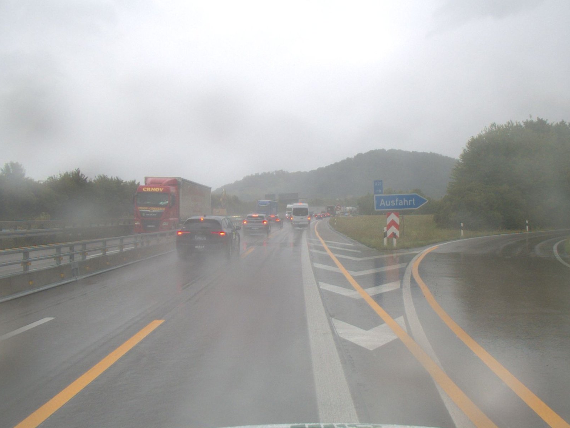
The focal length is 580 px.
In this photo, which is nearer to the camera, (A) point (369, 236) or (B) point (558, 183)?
(A) point (369, 236)

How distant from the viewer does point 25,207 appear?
11.2m

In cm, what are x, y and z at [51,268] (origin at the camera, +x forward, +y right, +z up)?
(1259, -502, -110)

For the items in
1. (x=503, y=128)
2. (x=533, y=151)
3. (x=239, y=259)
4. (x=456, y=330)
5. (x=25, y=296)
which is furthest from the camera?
(x=503, y=128)

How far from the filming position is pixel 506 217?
58701 millimetres

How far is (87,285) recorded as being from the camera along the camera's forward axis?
14.0 m

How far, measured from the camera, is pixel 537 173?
64216 millimetres

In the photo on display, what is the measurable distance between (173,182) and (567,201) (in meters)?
44.6

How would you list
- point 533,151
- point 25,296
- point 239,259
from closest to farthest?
point 25,296, point 239,259, point 533,151

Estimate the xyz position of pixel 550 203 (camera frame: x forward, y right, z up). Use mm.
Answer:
(62911, 29497, 1066)

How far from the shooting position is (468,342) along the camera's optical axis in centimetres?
694

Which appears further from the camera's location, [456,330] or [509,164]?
[509,164]

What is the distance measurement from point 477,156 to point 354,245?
3927 centimetres

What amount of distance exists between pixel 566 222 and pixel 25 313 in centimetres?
6715

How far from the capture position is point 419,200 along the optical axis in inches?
1440

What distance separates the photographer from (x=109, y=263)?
15472 millimetres

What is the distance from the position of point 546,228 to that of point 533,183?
5117 millimetres

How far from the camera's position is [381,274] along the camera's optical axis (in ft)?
93.1

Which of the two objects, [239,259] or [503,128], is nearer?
[239,259]

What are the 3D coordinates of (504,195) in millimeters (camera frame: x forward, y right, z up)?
(59782, 23134, 1846)

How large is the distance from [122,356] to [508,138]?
7164 cm

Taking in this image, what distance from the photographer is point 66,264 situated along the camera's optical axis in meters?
12.7

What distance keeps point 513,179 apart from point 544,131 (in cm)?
1648
